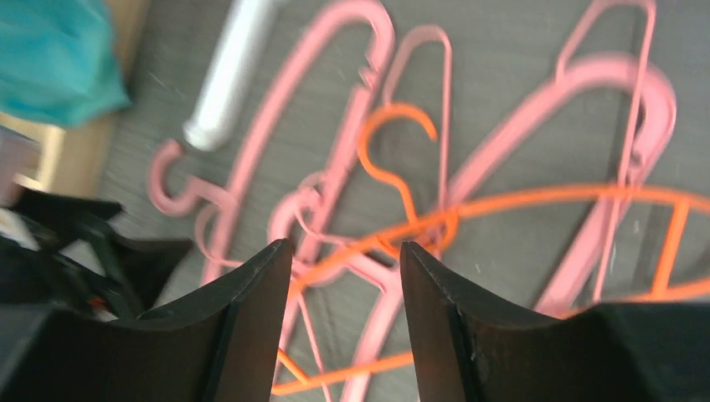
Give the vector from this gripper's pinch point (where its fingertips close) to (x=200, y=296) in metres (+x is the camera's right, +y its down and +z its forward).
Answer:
(-0.033, 0.004, -0.062)

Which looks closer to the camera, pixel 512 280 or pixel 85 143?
pixel 512 280

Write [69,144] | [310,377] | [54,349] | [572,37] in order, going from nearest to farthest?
1. [54,349]
2. [572,37]
3. [310,377]
4. [69,144]

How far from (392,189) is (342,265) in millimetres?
76

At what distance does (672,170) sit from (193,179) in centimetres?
39.8

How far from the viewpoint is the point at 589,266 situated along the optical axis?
0.784 ft

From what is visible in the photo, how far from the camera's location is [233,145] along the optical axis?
36.6cm

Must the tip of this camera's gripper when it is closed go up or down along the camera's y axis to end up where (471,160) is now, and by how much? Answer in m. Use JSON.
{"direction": "up", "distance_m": 0.052}

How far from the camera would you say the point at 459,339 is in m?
0.070

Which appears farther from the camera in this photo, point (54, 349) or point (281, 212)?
point (281, 212)

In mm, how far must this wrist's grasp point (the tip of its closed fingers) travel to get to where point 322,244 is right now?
167

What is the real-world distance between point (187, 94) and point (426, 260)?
14.63 inches

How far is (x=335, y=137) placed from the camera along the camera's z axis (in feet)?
1.053

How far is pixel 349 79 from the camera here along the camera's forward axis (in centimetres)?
31.9

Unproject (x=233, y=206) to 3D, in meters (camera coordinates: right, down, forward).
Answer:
(-0.115, 0.001, 0.356)

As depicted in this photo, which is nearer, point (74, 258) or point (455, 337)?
point (455, 337)

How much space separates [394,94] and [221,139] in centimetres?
18.0

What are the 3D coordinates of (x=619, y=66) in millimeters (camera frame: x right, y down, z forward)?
(180, -93, 239)

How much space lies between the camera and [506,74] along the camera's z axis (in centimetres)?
26.8

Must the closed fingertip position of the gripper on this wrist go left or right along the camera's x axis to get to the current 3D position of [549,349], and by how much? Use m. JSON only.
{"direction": "right", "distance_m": 0.028}

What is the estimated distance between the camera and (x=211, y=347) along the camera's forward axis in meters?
0.065

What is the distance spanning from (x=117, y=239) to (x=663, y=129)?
14.12 inches

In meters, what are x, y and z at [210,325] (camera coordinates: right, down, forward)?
(-0.026, 0.022, 0.066)

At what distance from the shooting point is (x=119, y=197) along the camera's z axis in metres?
0.427

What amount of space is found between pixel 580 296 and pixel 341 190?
0.634 feet

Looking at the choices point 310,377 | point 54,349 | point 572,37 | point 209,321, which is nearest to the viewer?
point 54,349

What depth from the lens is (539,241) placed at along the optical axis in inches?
9.97
